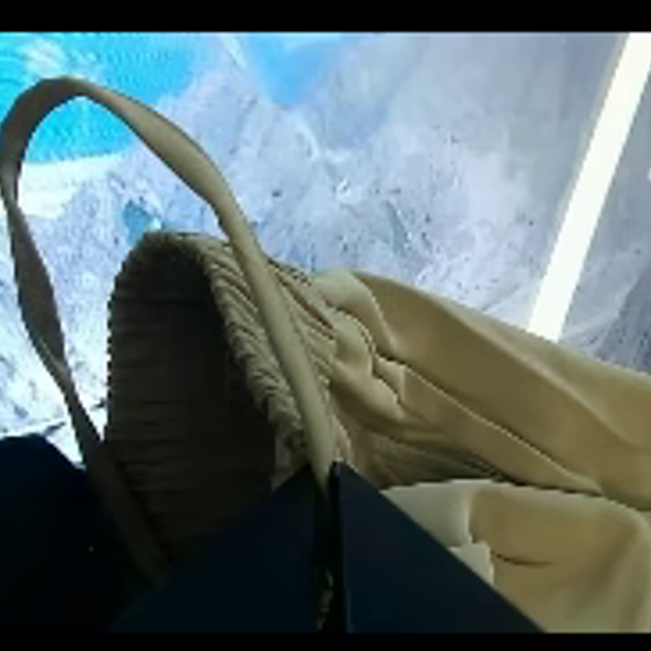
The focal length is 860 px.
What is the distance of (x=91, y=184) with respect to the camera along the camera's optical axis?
0.282m

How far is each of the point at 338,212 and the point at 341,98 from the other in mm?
43

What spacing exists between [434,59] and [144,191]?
0.132m

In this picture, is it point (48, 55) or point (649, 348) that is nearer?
point (48, 55)

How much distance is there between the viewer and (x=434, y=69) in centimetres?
34.6

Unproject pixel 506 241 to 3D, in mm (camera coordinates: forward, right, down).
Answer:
(383, 80, -37)

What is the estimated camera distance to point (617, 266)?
1.388ft

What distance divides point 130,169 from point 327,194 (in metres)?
0.078

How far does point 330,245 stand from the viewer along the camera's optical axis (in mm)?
337

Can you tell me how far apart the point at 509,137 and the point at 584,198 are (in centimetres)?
5.6

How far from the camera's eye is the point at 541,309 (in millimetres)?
400

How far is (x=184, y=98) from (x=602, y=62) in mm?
207

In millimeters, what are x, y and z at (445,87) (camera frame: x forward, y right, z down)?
(351, 48, -96)

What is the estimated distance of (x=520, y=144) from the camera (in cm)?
37.9

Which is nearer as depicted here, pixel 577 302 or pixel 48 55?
pixel 48 55

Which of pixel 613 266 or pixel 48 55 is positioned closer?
pixel 48 55

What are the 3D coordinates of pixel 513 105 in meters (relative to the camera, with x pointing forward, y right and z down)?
(0.372, 0.080, -0.094)

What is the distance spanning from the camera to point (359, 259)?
34.5cm

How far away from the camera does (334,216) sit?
335 millimetres

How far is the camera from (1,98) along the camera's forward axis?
0.838 ft

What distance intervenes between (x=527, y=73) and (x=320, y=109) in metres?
0.106
